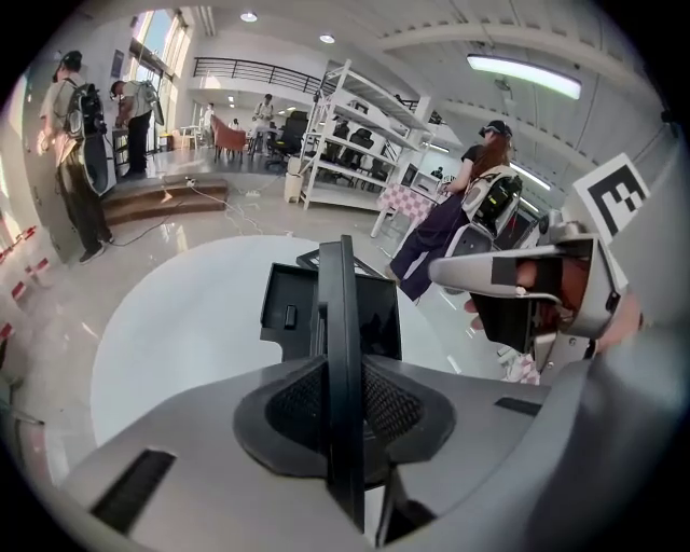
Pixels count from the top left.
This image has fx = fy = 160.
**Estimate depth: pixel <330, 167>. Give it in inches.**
Its depth is about 73.3 in.

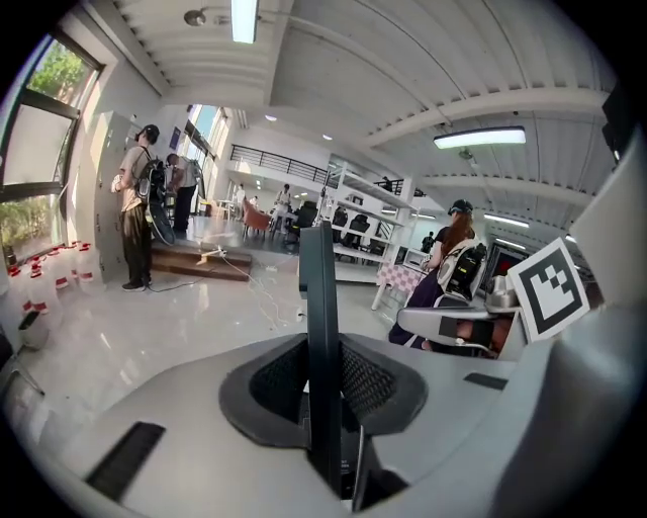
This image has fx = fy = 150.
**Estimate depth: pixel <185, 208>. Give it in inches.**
Its depth is about 90.8 in.

